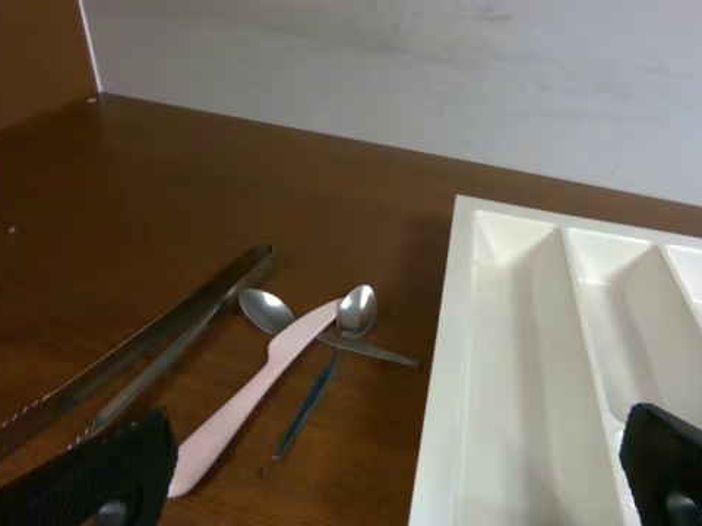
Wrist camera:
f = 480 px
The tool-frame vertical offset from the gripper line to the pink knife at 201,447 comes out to 12.6 centimeters down.
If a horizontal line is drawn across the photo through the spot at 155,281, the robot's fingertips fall below it.
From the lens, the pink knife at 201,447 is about 25.0 centimeters away.
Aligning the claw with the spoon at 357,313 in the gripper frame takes 3.1 centimeters left and 10.4 centimeters down.
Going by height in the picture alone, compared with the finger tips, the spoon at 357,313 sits higher.
